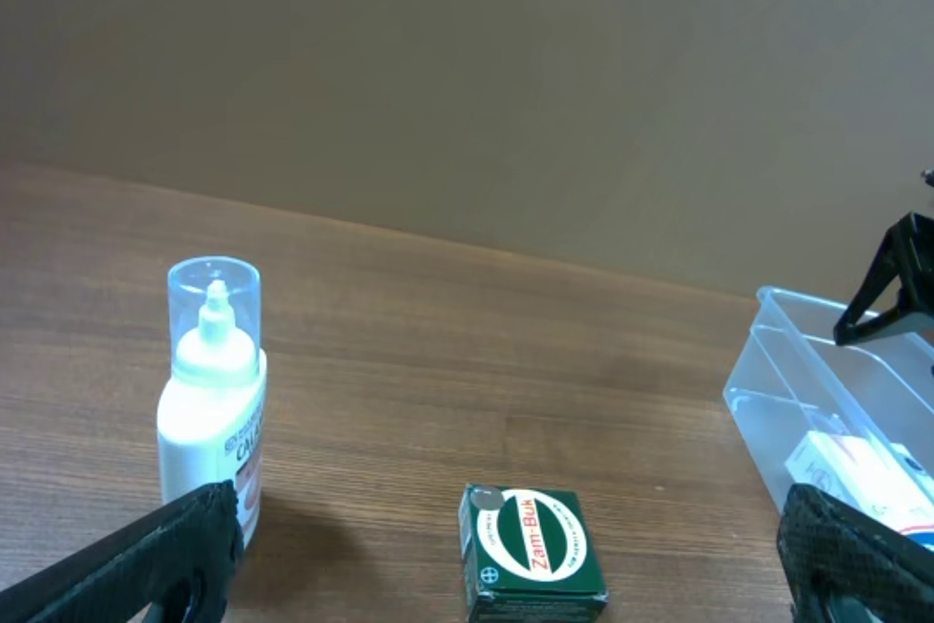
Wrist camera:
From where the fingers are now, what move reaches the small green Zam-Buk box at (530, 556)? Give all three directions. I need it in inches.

right by 0 inches / down by 6 inches / forward by 4 inches

